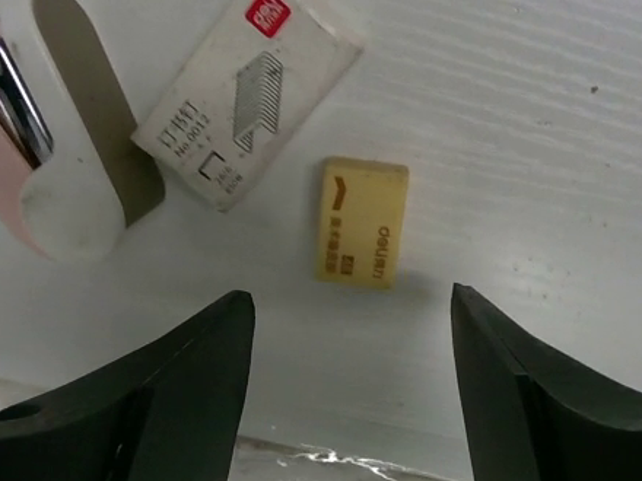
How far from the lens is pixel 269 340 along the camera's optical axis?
0.589 feet

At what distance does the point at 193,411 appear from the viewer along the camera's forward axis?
0.103m

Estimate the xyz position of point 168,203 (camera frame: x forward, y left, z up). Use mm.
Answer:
(167, 43, 11)

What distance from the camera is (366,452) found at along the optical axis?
0.191m

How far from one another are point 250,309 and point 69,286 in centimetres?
6.7

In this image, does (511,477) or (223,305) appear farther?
(223,305)

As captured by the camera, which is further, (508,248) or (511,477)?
(508,248)

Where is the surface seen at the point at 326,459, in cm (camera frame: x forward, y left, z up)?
(19.3, -0.2, -7.3)

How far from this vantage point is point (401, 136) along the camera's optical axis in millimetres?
153

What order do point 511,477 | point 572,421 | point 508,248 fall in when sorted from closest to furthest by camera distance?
point 572,421, point 511,477, point 508,248

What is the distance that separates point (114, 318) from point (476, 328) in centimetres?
11.8

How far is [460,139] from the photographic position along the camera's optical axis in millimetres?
151

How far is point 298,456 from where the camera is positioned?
0.637 feet

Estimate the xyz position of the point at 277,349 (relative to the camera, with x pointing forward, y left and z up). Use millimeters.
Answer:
(180, 13, -33)

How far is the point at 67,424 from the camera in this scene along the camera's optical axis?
68 millimetres

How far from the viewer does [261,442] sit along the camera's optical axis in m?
0.194

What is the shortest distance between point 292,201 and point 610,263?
9.2 centimetres

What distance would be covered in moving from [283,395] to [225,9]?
0.379 ft

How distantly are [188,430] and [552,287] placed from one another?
0.111m

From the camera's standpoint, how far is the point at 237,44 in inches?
5.60

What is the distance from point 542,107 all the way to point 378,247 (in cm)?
5.7

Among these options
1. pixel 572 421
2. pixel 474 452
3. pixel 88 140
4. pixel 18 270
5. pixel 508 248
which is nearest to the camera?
pixel 572 421

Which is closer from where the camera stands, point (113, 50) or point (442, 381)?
point (113, 50)
